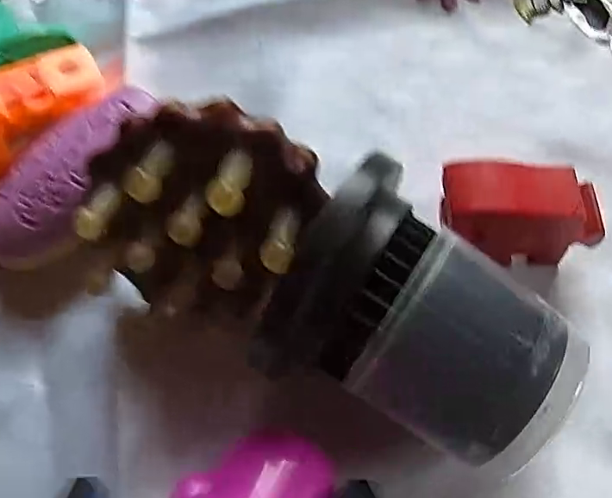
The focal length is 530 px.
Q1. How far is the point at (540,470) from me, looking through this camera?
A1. Looks like 4.8 in.

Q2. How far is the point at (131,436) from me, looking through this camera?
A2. Looks like 5.4 in.

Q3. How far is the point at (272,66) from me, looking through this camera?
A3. Looks like 7.3 in.

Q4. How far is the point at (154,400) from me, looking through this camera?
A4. Looks like 5.5 in.

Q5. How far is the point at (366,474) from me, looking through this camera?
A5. Looks like 5.0 in.

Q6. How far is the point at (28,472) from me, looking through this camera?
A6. Looks like 5.3 in.

